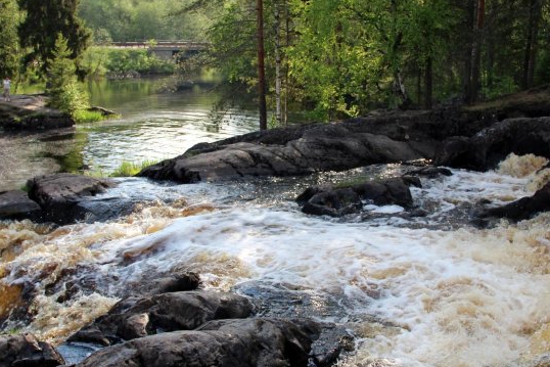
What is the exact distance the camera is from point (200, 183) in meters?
19.2

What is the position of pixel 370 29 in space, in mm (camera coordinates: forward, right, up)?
(25890, 4128, 6659)

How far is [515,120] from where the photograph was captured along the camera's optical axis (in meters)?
20.0

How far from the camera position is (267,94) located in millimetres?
33660

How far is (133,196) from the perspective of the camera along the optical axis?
17642 millimetres

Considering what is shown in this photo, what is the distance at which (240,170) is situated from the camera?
2000 cm

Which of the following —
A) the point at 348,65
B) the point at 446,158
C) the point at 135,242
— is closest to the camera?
the point at 135,242

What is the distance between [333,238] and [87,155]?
20138mm

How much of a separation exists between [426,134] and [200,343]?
57.8ft

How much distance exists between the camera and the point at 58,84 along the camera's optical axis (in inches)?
1664

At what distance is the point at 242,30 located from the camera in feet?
94.4

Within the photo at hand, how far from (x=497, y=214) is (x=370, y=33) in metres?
14.1

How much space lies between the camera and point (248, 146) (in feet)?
72.0

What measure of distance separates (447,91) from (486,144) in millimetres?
19639

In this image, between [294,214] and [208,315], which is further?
[294,214]

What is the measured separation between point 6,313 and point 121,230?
369 centimetres

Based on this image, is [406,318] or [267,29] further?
[267,29]

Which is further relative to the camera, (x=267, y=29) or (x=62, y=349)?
(x=267, y=29)

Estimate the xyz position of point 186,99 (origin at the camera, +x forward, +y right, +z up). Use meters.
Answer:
(57.79, -8.44, 8.02)

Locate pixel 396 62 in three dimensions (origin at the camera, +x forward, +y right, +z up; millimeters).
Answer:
(25876, 5233, 5207)

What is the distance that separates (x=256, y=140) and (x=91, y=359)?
1690cm

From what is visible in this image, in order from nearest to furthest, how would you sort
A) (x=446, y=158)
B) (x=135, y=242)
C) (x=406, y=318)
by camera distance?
(x=406, y=318) → (x=135, y=242) → (x=446, y=158)

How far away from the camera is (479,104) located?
2477 cm
